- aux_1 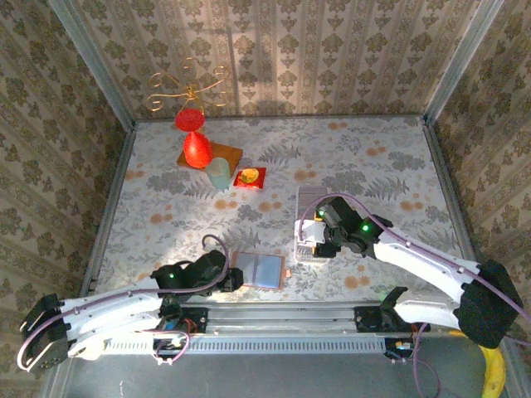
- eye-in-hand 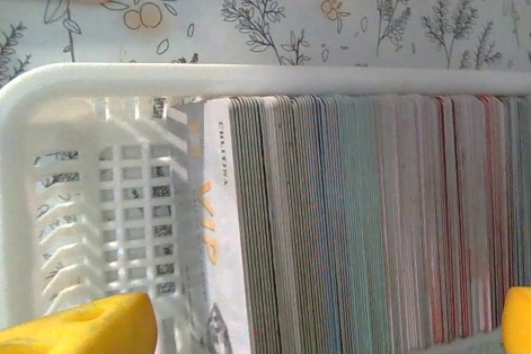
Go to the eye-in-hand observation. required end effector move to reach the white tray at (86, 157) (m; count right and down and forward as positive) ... -0.083, -0.003, 0.067
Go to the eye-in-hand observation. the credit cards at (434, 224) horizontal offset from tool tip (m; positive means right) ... 0.035
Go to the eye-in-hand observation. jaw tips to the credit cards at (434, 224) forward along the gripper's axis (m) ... 0.050
